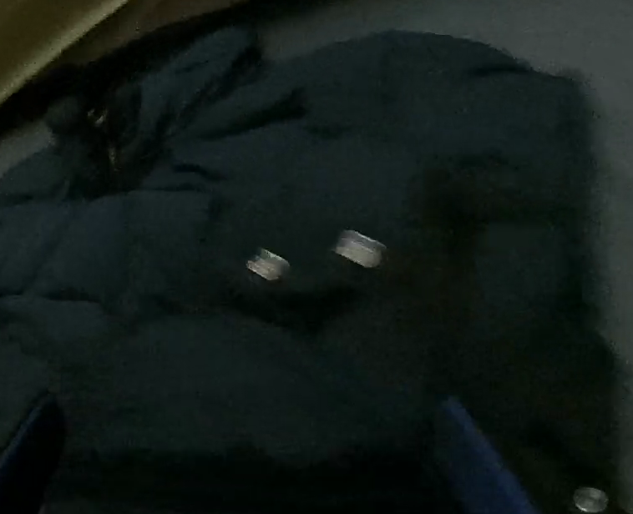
Measured from the camera, the surface at [620, 180] is 7.3 inches away.
Measured from the camera, the surface at [409, 456] is 5.4 inches away.
The z-distance from the camera to the surface at [434, 101] is 8.2 inches.
The surface at [573, 398] has a depth from the camera of 5.2 inches.
Measured point to point, the surface at [415, 191] and the surface at [620, 180] are 3.5 inches apart.
Relative to the camera, the surface at [415, 191] sits at a depth of 7.2 inches.
